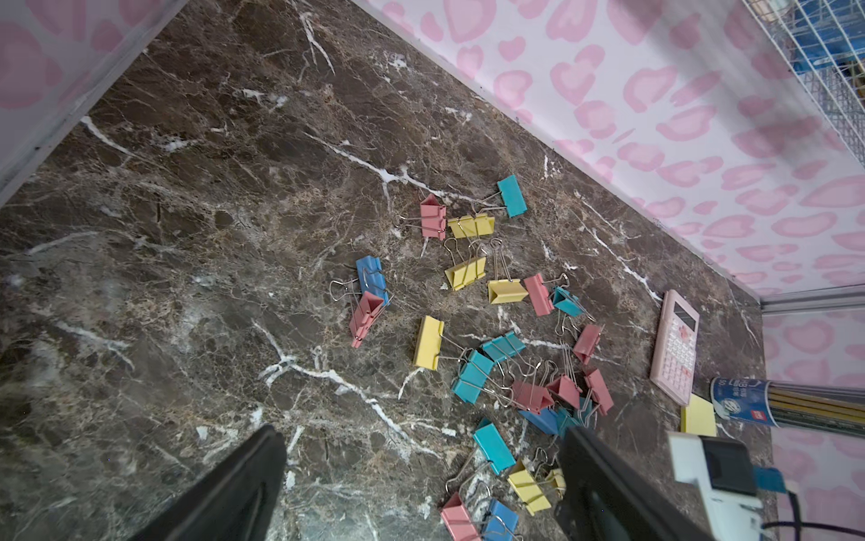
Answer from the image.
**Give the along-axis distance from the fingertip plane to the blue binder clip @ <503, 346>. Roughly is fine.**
9 inches

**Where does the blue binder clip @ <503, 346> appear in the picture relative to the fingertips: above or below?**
Above

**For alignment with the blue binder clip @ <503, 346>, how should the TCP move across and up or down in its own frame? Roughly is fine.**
Right by 4 inches, down by 6 inches

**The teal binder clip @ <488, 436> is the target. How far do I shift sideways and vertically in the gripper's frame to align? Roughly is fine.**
Right by 3 inches, down by 9 inches

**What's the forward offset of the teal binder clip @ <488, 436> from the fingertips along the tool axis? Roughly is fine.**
6 inches

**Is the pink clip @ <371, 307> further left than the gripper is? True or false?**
True

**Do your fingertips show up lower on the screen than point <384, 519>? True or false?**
False

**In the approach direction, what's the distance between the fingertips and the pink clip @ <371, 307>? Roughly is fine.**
7 inches

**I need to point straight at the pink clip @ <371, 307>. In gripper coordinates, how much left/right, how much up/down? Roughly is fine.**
Left by 2 inches, down by 3 inches

